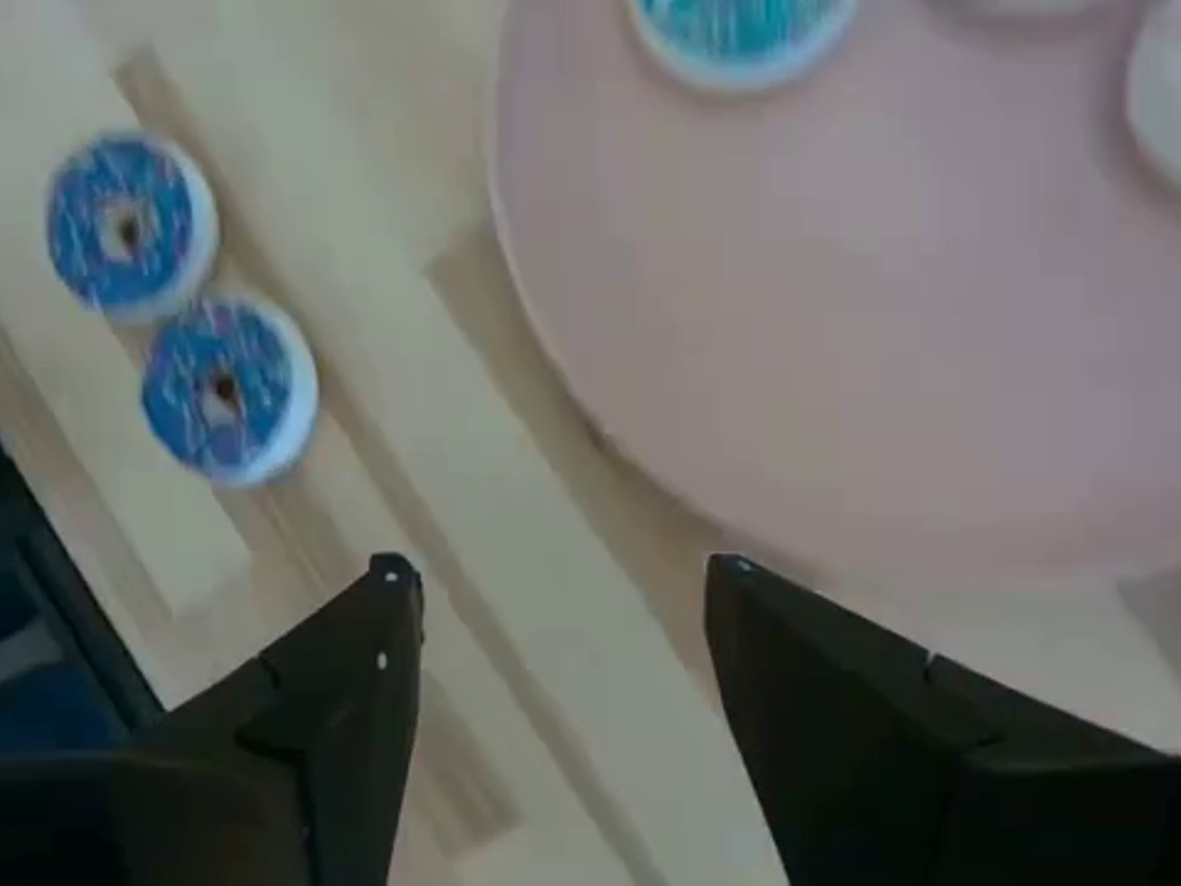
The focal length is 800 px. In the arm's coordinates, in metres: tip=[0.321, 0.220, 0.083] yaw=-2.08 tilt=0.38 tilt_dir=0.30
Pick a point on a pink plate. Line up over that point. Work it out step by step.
Pink plate: pixel (899, 323)
Spot straight below the gripper: (636, 488)
Gap right in the image ≈ 0.057 m
Gap up in the image ≈ 0.040 m
Image right, in the arm's axes = (cos(yaw), sin(yaw)) = (cos(-2.08), sin(-2.08)) = (-0.487, -0.873)
Image up, in the arm's axes = (-sin(yaw), cos(yaw)) = (0.873, -0.487)
Move = gap right * image right + gap up * image up = 0.057 * (-0.487, -0.873) + 0.040 * (0.873, -0.487) = (0.007, -0.069) m
Goal = tip + move = (0.321, 0.220) + (0.007, -0.069) = (0.328, 0.151) m
Length of the move = sqrt(0.007^2 + (-0.069)^2) = 0.069 m
Already lined up (within 0.02 m)? 0.069 >= 0.02, so no
